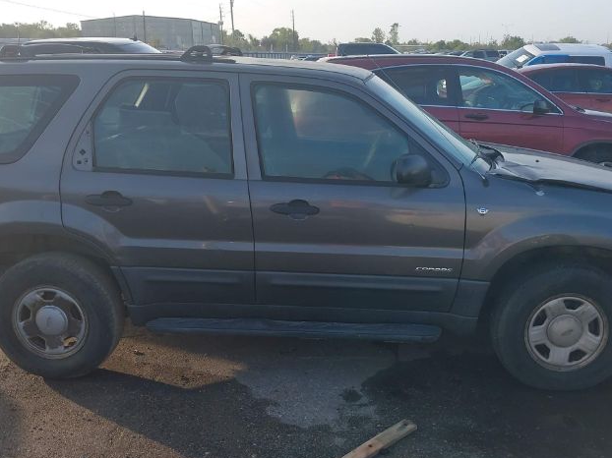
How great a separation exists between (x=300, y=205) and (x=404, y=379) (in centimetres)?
125

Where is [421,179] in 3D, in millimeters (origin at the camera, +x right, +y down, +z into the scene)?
(623, -268, 3879)

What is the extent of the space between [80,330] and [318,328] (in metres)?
1.38

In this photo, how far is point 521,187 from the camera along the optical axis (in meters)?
3.99

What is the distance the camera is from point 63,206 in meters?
4.05

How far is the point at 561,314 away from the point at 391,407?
3.57 feet

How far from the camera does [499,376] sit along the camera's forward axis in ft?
14.2

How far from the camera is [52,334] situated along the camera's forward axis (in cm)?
424

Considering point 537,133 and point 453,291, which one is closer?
point 453,291

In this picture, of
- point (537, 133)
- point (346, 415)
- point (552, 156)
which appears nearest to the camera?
point (346, 415)

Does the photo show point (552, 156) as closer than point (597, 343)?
No

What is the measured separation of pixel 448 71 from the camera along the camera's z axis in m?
8.11

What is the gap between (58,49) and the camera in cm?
642

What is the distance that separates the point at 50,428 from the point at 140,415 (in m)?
0.45

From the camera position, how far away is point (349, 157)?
4064 mm

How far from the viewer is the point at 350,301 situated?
13.5 ft

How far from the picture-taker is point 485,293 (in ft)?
13.3

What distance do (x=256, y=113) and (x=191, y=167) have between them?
1.56ft

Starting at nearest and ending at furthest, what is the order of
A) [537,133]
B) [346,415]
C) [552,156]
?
[346,415], [552,156], [537,133]

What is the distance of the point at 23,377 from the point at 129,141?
1581 mm

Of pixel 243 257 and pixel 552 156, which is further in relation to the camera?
pixel 552 156

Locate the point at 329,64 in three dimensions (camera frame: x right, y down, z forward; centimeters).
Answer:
(15, -107, 467)

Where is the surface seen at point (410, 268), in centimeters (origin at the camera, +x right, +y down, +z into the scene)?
(58, 22, 401)
